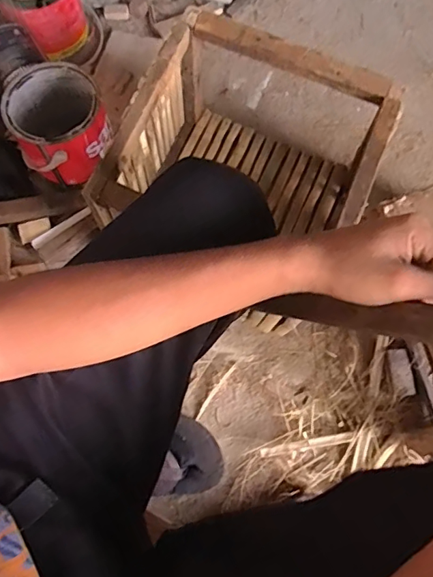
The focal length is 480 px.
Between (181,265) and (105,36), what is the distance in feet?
2.70

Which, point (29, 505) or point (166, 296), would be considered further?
point (29, 505)

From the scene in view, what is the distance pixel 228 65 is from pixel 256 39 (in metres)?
0.35

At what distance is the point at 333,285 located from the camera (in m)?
0.34

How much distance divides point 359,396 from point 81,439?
1.582ft

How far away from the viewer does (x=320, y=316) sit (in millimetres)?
402

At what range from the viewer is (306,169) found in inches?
32.91

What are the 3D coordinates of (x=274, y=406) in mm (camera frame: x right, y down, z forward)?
(93, 189, 791)

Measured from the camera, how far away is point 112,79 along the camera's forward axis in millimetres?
907

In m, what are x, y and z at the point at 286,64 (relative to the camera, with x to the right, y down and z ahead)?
(0.093, -0.300, 0.630)

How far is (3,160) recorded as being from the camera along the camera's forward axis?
84.4 centimetres

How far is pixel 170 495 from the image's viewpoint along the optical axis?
2.434 ft

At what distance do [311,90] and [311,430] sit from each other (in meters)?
0.63

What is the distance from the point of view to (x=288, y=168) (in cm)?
84.0

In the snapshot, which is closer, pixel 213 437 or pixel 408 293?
pixel 408 293

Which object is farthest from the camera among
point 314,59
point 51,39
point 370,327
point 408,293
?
point 51,39

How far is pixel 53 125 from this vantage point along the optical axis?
86.1 cm

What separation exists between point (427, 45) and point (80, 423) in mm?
980

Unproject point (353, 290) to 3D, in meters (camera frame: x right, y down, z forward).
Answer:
(0.094, 0.001, 0.335)

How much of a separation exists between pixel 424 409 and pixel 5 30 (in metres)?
0.95

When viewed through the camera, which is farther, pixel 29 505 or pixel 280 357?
pixel 280 357

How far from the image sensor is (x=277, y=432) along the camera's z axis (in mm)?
773

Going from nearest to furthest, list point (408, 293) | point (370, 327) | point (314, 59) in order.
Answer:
point (408, 293) < point (370, 327) < point (314, 59)
